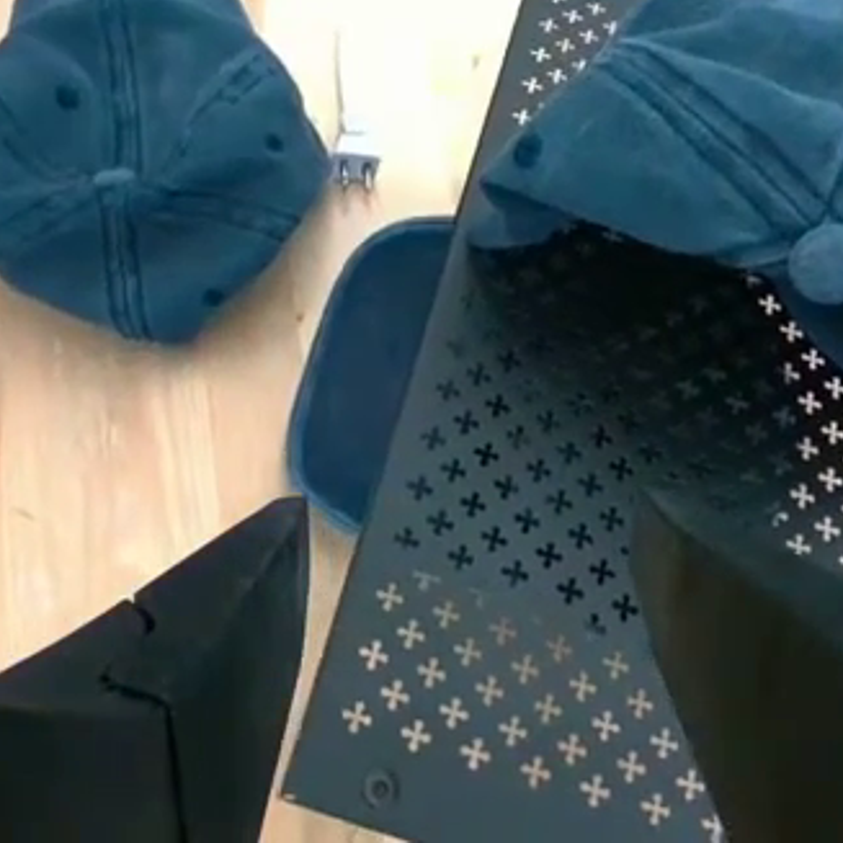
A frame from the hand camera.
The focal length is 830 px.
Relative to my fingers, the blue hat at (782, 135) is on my right.
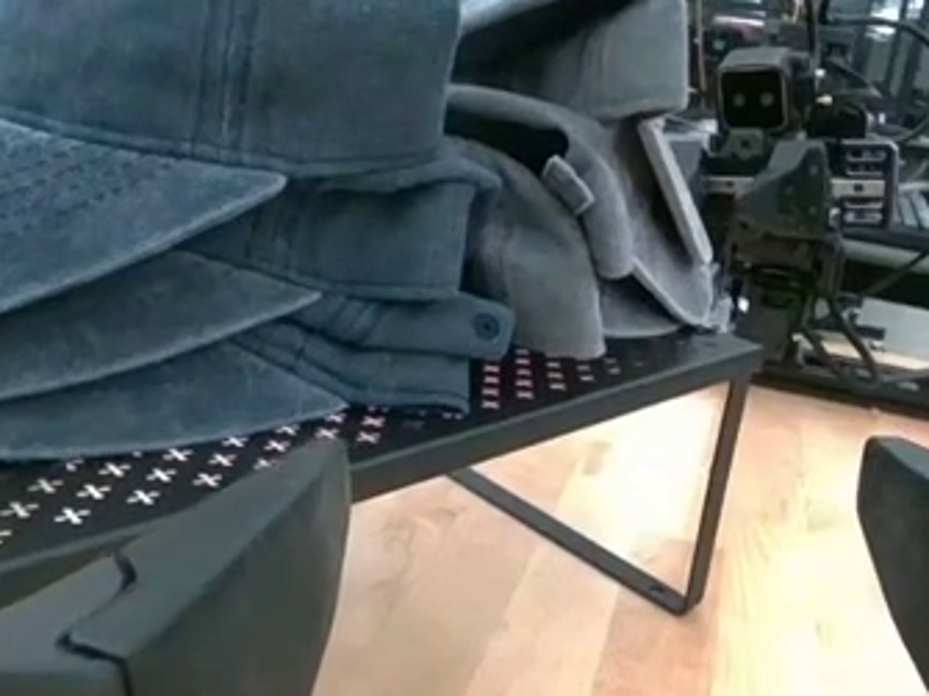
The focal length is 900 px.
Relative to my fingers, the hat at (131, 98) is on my left.
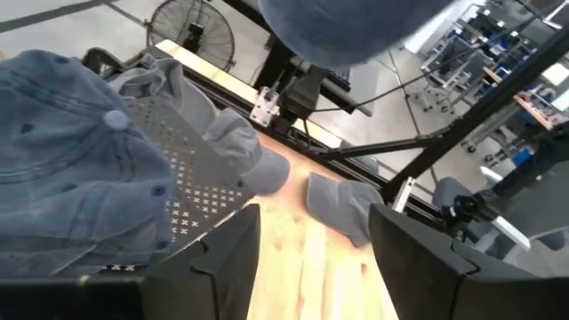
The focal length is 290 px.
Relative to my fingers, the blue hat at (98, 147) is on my left.
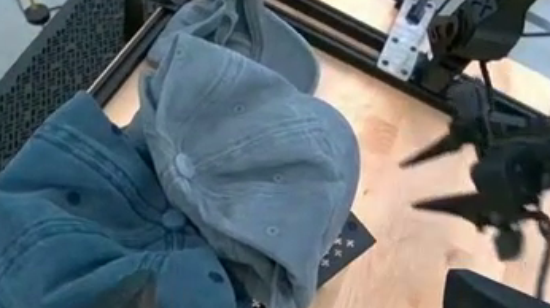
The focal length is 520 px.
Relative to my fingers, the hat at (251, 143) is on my left.
